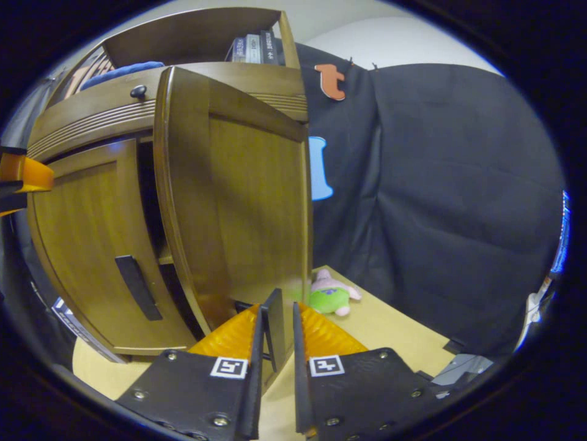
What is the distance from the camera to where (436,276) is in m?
0.759

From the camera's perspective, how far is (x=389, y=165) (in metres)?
0.906

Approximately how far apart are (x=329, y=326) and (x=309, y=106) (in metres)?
0.868

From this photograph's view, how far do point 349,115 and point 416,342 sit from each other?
42.05 inches

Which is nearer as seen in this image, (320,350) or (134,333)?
(320,350)

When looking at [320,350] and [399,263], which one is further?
[399,263]

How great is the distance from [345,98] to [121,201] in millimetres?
1018

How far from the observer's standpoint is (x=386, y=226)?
0.997 m

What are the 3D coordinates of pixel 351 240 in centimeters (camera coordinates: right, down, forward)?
(31.3, 11.8, 100.3)

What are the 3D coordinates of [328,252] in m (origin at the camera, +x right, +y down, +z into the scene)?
(0.175, 0.174, 0.936)

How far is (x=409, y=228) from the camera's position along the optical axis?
87.7 centimetres

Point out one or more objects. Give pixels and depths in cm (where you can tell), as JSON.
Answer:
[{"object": "pale wooden desk", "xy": [375, 325], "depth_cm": 48.8}, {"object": "black bar handle", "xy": [276, 312]}]

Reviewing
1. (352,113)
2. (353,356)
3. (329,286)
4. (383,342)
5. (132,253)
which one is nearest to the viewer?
(353,356)

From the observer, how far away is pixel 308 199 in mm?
371

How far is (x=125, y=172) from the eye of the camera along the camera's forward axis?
187 millimetres

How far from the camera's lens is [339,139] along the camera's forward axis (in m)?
0.810

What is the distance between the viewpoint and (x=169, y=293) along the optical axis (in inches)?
10.45

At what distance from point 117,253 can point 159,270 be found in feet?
0.253
